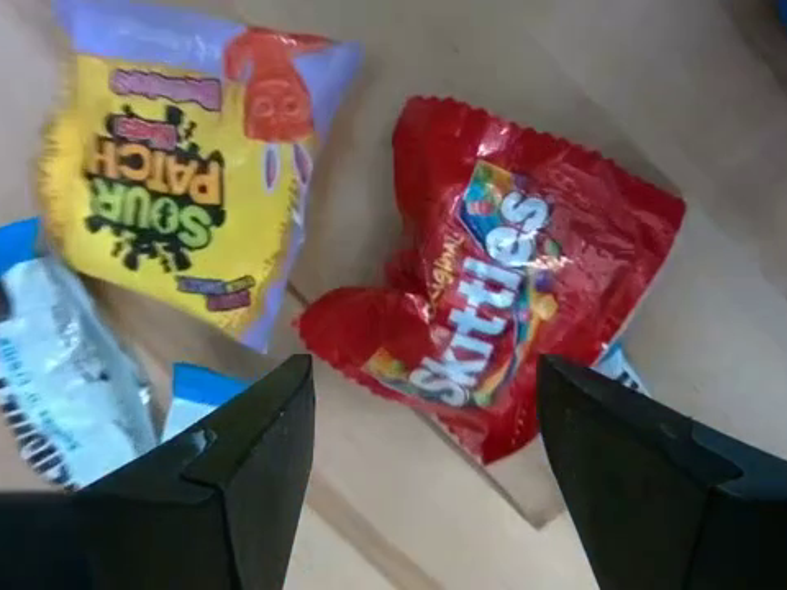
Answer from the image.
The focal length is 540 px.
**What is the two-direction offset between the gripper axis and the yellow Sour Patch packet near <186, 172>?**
The sideways and vertical offset from the gripper's axis to the yellow Sour Patch packet near <186, 172> is 6.0 centimetres left and 3.8 centimetres up.

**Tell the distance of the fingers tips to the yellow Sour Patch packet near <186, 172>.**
About 7.8 centimetres from the yellow Sour Patch packet near <186, 172>.

